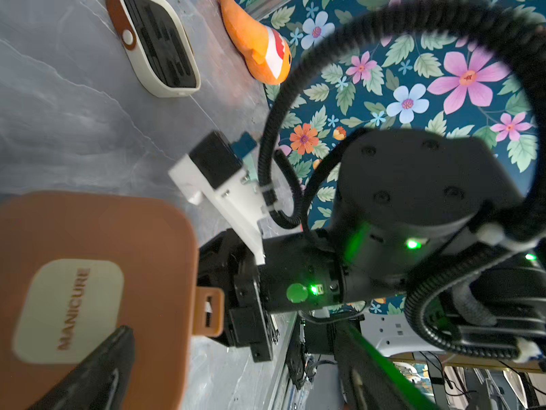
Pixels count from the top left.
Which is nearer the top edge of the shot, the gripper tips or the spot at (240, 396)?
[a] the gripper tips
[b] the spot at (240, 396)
a
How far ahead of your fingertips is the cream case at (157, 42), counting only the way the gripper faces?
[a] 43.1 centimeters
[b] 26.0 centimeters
b
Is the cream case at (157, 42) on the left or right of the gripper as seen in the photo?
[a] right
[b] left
b
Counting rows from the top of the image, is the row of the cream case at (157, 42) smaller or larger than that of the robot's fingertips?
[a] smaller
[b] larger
a
